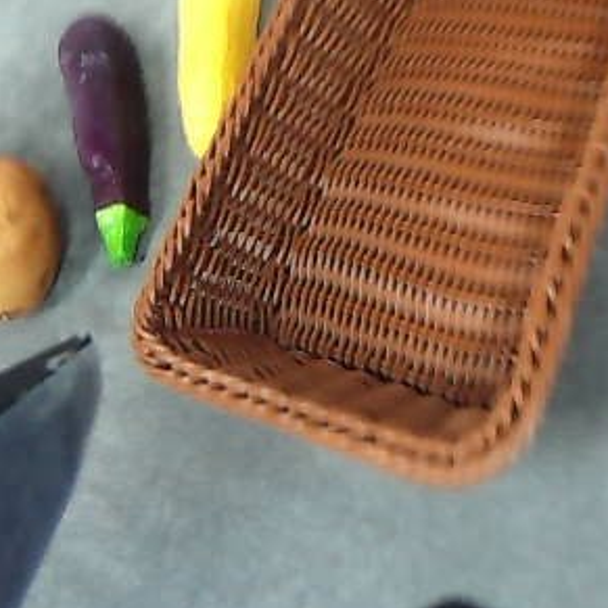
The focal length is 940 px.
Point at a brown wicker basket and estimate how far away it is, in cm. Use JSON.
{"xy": [366, 278], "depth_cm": 44.3}
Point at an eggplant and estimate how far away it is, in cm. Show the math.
Location: (97, 53)
Endpoints: (76, 146), (147, 131)
Span in the image = sqrt((147 - 76)^2 + (146 - 131)^2) = 73 px
Physical span: about 3.9 cm
Distance from the camera = focal length * physical span / span in the image = 940 * 3.9 / 73 = 50.2 cm
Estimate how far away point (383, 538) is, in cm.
39.4
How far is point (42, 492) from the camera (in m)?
0.11
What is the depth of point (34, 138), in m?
0.58
